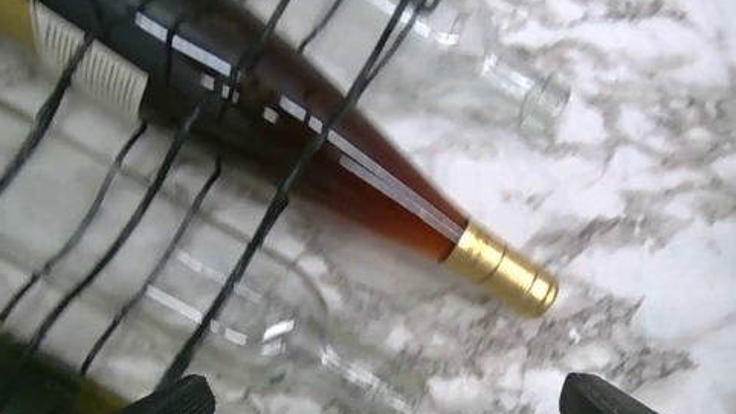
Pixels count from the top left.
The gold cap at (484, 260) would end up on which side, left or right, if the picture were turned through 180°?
Left
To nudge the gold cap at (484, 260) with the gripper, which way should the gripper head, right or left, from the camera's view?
Right
